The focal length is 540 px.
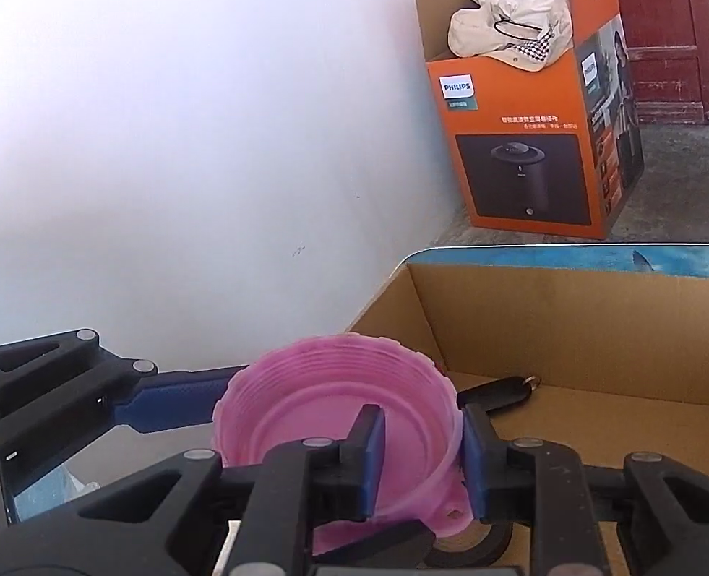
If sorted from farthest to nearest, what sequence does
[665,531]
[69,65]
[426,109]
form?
[426,109] > [69,65] > [665,531]

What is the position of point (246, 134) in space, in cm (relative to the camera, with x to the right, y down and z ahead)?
(-22.4, -31.0, 105.5)

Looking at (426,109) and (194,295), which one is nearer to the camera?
(194,295)

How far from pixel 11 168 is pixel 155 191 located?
0.276 meters

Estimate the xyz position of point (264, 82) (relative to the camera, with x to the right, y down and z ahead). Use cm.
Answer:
(-19.7, -42.9, 107.2)

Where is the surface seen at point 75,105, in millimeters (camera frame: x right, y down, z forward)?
(-469, -299, 777)

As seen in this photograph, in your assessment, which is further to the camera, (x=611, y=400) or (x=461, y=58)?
(x=461, y=58)

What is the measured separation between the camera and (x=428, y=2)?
1.276m

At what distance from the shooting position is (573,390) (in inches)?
15.40

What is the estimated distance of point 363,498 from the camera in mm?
100

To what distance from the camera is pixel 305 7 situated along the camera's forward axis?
1.128 meters

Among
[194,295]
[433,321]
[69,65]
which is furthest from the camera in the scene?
[194,295]

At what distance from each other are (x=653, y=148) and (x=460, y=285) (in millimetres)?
1612

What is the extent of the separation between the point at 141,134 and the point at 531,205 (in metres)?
1.019

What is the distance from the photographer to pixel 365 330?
378 mm

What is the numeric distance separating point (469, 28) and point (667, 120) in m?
0.999

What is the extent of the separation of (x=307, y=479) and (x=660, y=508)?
5.8 centimetres

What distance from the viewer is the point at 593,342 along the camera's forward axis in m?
0.355

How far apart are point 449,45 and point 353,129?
0.371 m

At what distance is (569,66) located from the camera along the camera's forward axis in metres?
1.085

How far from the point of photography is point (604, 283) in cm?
32.5

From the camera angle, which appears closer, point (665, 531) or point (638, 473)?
point (665, 531)

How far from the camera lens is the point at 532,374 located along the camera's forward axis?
16.08 inches
